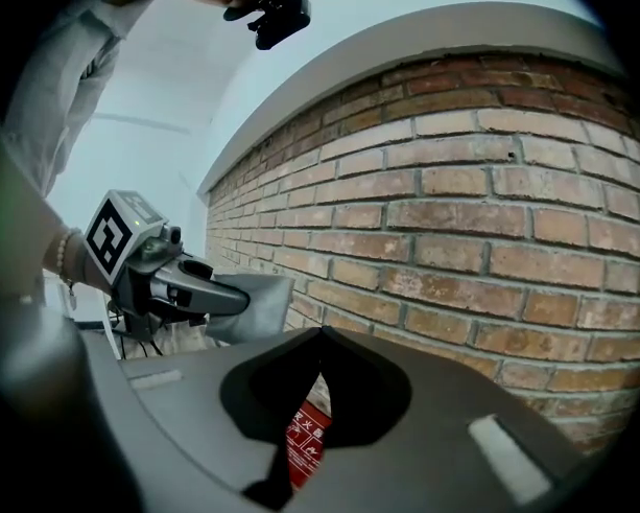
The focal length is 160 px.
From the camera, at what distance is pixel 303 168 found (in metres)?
0.431

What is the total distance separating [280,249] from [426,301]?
16.59 inches

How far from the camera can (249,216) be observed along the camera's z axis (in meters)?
0.674

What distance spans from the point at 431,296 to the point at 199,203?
1979mm

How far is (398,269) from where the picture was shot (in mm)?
261

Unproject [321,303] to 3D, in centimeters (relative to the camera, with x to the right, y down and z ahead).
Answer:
(0.2, 11.7, 38.5)

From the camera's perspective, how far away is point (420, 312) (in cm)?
23.3

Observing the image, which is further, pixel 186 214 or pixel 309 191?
pixel 186 214

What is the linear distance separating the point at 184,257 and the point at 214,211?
4.369ft

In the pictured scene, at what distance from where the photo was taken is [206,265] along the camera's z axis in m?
0.180

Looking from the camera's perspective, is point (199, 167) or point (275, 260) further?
point (199, 167)

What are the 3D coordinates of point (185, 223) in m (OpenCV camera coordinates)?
(-1.395, -0.338, 1.333)

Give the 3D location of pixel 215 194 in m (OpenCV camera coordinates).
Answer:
(-0.947, -0.552, 1.227)

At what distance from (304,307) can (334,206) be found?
277mm

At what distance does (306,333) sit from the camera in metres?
0.096

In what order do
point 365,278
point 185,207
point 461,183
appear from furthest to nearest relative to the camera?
point 185,207 → point 365,278 → point 461,183

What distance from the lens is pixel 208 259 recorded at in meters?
1.323

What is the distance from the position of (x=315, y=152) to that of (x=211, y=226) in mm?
1310

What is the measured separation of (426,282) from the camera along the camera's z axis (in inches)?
9.00

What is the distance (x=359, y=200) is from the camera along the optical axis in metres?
0.313

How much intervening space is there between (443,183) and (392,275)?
182 millimetres

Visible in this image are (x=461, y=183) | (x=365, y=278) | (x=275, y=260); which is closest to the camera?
(x=461, y=183)
